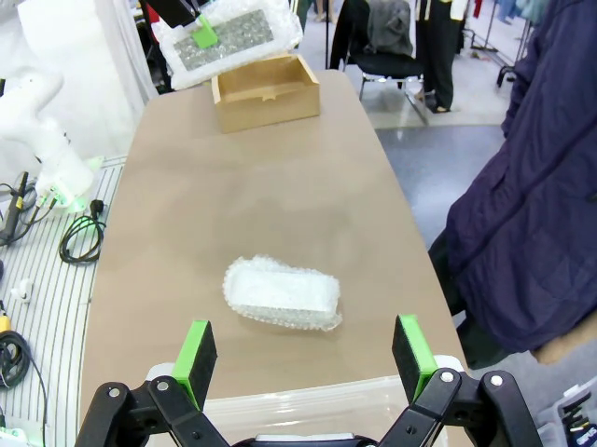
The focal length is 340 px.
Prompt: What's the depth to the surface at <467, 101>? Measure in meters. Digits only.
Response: 2.454

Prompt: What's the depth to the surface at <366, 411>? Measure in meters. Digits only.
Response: 0.402

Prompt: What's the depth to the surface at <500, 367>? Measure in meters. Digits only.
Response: 1.198

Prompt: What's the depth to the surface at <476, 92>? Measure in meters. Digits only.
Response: 2.538

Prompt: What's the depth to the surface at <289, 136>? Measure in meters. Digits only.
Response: 0.752

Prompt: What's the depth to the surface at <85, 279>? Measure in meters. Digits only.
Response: 0.700

